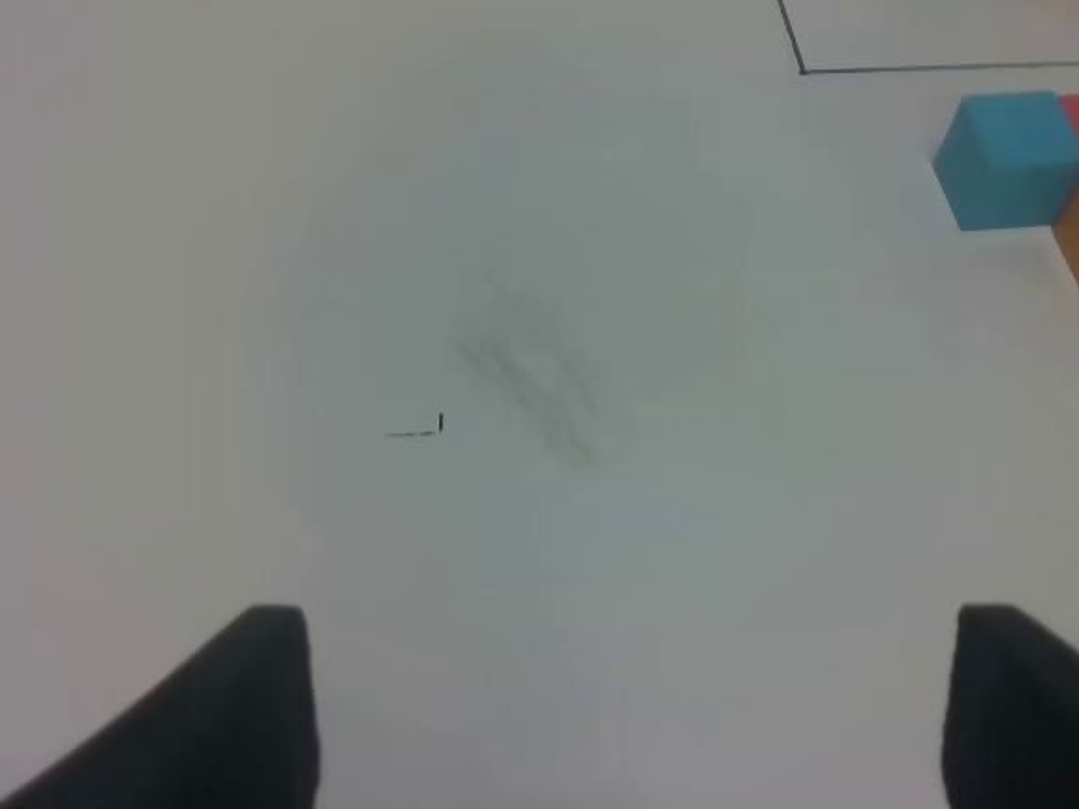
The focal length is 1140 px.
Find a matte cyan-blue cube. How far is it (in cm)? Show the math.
Pixel: (1010, 162)
Opposite edges: (1006, 95), (1015, 226)
Apparent size = √((1015 − 1006)² + (226 − 95)²) = 131 px
Actual size ≈ 5.1 cm
Depth = focal length × actual size ÷ apparent size = 1140 × 5.1 ÷ 131 = 44.4 cm
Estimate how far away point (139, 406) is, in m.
0.390
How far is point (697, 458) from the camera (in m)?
0.389
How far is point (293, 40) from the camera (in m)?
0.499
